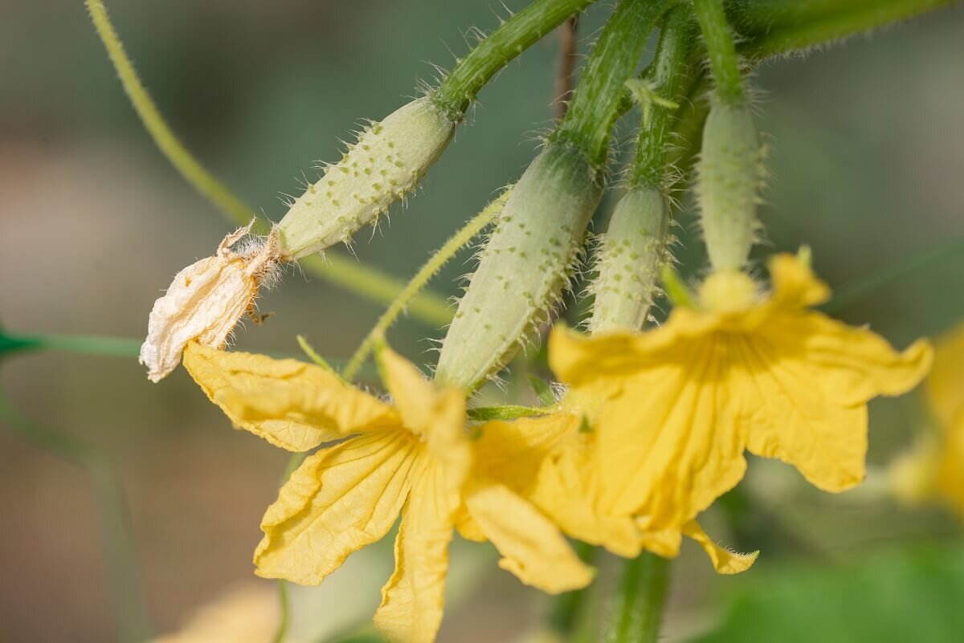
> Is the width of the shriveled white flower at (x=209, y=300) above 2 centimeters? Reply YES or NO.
NO
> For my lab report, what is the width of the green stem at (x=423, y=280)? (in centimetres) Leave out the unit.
0.2
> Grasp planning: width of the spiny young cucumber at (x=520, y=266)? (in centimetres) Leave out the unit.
1.1
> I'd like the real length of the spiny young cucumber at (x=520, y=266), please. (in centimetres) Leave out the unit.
3.2
